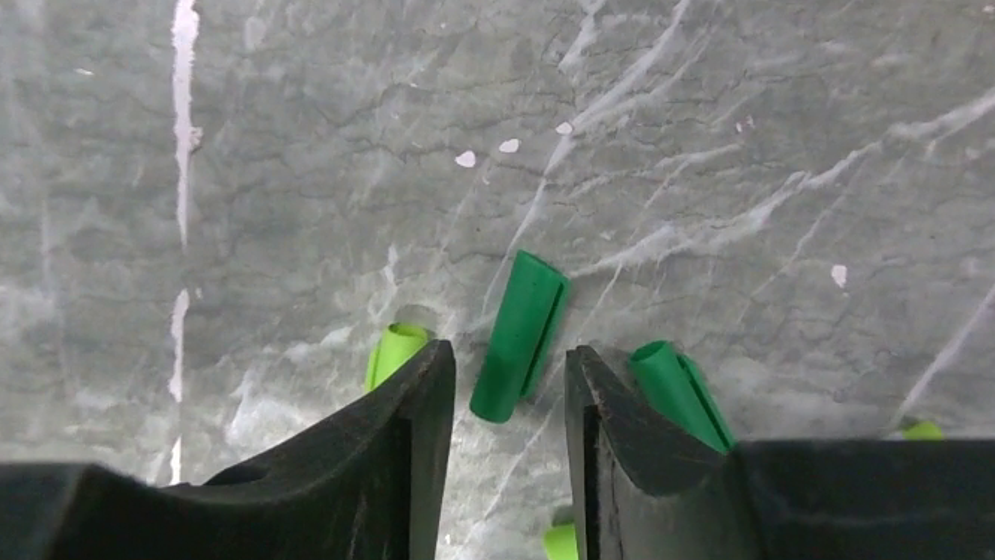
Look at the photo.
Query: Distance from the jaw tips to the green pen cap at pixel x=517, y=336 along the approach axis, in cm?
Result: 0.9 centimetres
